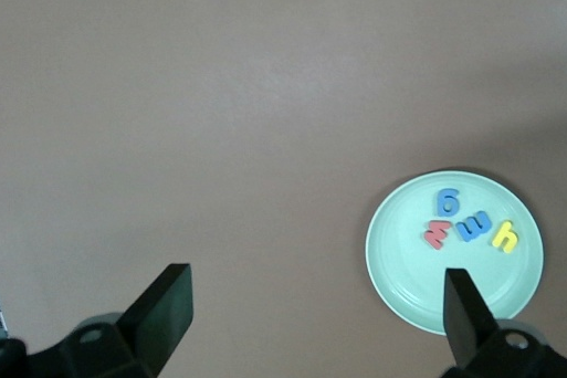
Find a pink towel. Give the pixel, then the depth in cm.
Pink towel not visible
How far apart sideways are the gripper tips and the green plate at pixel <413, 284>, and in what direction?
Right: 9.3 cm
